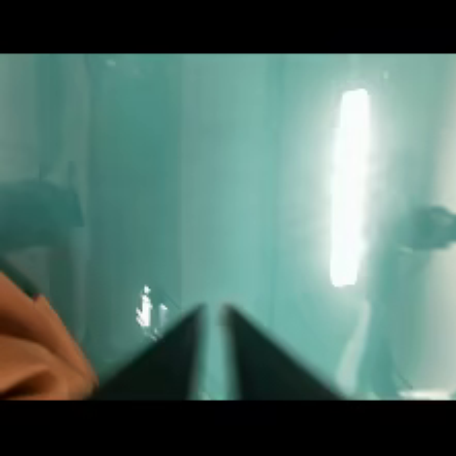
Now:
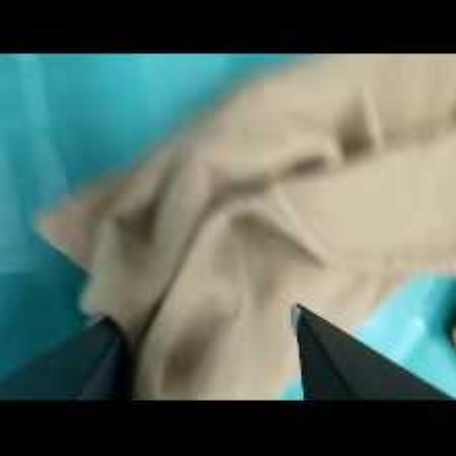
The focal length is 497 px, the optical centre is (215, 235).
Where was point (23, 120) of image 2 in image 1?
out of view
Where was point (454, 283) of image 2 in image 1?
out of view
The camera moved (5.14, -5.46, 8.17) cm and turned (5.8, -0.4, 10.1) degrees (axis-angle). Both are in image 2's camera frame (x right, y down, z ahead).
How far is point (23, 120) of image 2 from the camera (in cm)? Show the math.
In image 1: out of view, so can't triangulate
Estimated depth: about 20.5 cm
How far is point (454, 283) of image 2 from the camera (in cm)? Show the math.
In image 1: out of view, so can't triangulate
Estimated depth: about 33.4 cm
